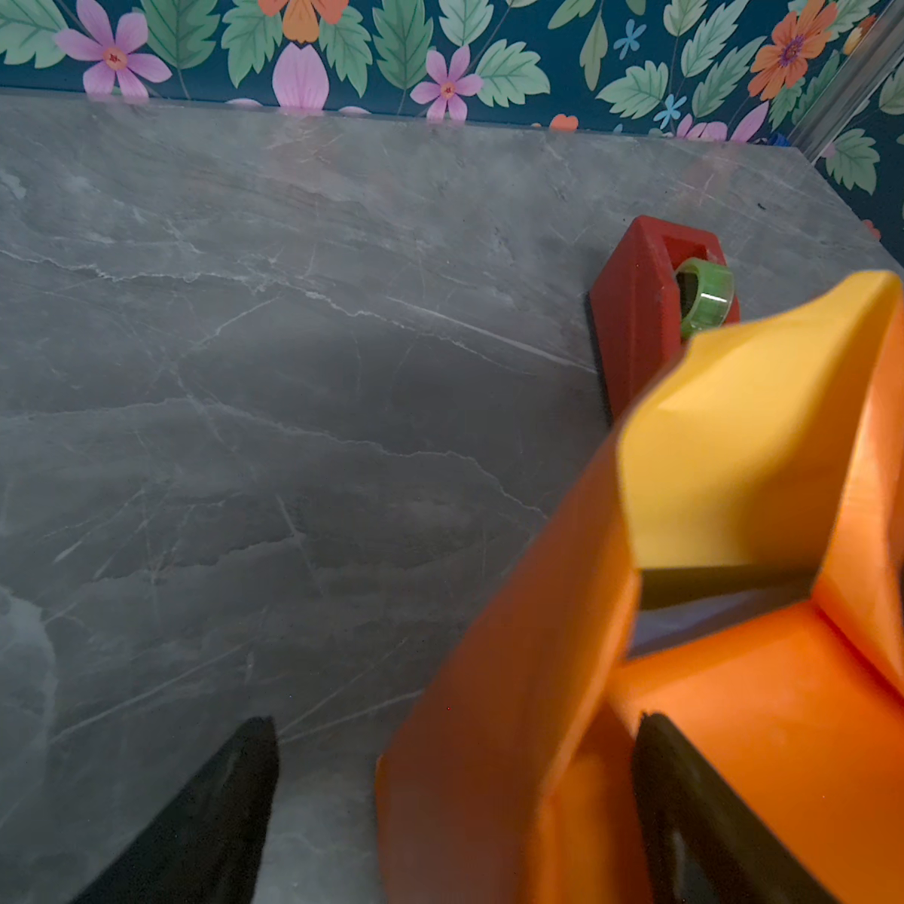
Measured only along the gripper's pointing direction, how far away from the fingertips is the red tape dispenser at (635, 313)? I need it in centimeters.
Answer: 24.0 centimeters.
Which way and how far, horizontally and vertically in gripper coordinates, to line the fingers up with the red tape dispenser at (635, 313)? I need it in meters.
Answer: 0.101 meters right; 0.022 meters up.
